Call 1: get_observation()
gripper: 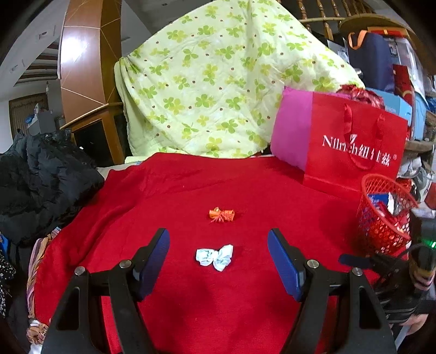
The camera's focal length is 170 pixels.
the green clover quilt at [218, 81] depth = 92 centimeters
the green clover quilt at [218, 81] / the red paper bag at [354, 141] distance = 87 centimeters
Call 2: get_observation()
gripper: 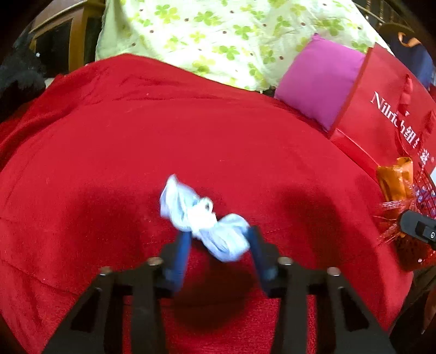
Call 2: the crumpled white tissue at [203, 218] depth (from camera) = 11 centimeters
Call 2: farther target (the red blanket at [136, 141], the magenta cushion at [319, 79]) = The magenta cushion
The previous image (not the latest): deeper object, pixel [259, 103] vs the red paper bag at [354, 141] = Pixel [259, 103]
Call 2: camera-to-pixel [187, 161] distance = 18 centimeters
